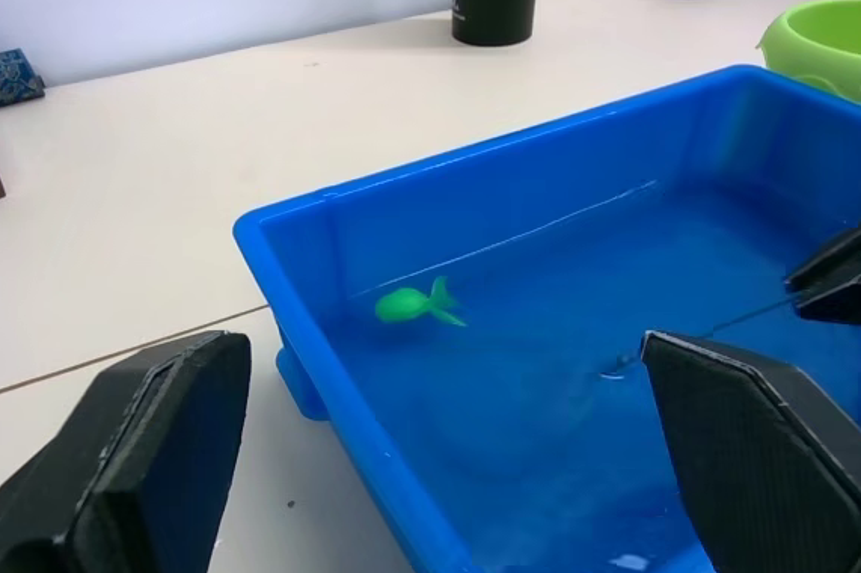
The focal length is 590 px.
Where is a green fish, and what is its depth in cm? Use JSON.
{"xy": [404, 303], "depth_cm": 26.3}
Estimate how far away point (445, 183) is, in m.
0.255
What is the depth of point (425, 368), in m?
0.249
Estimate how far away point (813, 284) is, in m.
0.191
